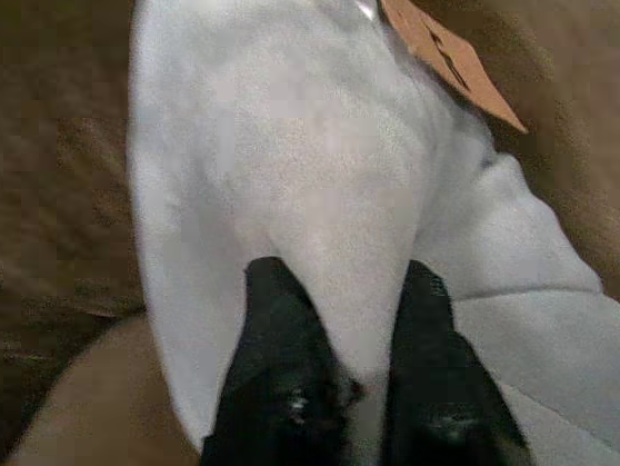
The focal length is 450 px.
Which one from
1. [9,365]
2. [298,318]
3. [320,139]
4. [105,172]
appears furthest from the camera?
[9,365]

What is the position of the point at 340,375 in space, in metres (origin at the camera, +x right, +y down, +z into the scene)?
(0.004, 0.019, 0.061)

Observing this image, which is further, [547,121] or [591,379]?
[547,121]

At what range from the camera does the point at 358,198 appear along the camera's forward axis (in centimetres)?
7.3

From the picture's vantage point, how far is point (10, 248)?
1.383 feet

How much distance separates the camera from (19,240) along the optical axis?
41.8 centimetres

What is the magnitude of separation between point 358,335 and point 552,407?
0.053 metres

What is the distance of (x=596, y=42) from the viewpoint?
22.4 cm

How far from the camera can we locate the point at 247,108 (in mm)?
98

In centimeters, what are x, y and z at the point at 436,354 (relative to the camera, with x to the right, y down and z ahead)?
(1.7, 1.6, 5.9)

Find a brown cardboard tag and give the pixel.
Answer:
(443, 53)

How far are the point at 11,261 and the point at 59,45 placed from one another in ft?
0.716

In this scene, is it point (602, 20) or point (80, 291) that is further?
point (80, 291)

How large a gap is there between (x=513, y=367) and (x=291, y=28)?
0.094 meters

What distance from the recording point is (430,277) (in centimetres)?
6.9

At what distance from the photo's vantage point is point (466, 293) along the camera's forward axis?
11.0 centimetres

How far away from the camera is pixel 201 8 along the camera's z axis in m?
0.122

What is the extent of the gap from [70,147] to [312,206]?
363mm
